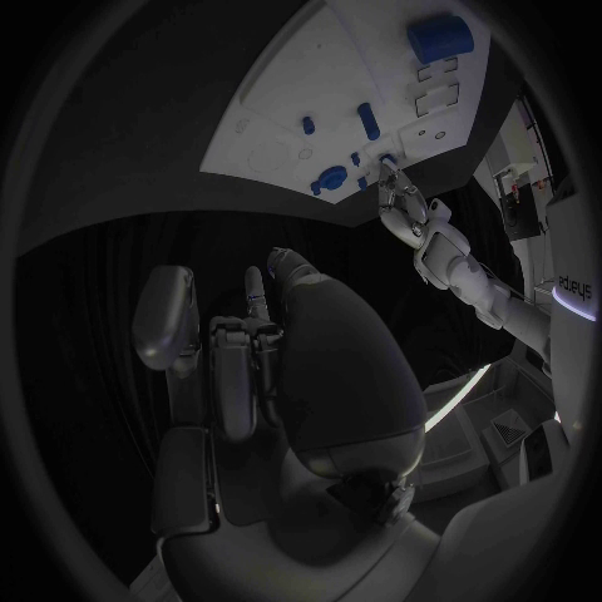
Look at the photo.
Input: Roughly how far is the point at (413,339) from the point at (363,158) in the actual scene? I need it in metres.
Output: about 1.077 metres
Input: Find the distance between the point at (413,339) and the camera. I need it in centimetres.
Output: about 99.2 centimetres
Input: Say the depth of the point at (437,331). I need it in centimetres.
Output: about 92.9 centimetres
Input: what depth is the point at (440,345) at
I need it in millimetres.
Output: about 932 millimetres
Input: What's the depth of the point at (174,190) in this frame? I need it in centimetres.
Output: about 20.4 centimetres
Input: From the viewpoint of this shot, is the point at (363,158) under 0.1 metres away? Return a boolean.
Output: false
